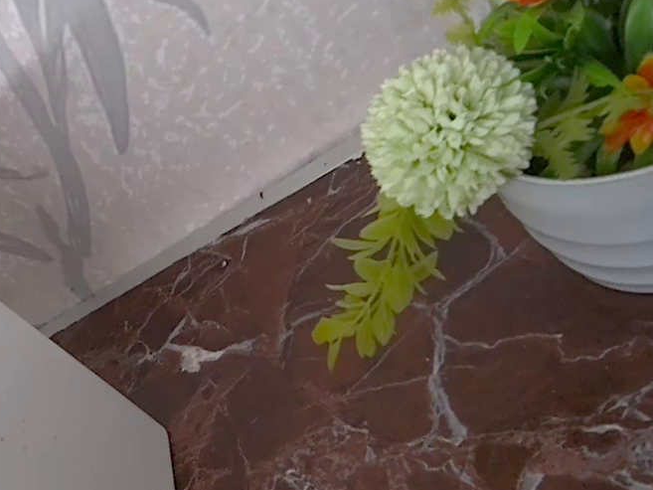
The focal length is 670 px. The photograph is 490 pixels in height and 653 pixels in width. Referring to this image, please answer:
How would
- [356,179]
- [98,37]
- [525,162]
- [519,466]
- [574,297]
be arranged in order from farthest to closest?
[356,179]
[98,37]
[574,297]
[519,466]
[525,162]

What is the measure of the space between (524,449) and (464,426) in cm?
3.1

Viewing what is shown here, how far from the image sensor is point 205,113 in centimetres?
54.2

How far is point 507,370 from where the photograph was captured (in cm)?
40.1

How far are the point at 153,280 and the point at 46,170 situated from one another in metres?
0.129

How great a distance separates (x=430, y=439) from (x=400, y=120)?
0.182 meters

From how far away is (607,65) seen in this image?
1.015 ft

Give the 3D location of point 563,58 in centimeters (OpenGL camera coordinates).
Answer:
(8.5, 6.6, -31.1)

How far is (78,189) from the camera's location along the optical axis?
555mm

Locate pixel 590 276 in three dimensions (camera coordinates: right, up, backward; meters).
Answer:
(0.123, -0.018, -0.391)

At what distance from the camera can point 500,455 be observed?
1.235ft

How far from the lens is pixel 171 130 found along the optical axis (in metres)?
0.542

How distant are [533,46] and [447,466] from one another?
0.652 feet

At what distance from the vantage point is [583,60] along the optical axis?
30.7 centimetres

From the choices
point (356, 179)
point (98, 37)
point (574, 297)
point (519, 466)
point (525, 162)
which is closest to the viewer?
point (525, 162)

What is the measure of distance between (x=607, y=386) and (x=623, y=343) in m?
0.023

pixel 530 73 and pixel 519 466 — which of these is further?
pixel 519 466

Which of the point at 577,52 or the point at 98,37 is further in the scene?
the point at 98,37

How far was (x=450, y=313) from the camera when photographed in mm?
435

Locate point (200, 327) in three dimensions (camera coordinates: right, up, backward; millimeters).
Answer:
(-100, -61, -519)

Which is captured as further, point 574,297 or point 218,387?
point 218,387

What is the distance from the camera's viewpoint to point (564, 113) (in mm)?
299
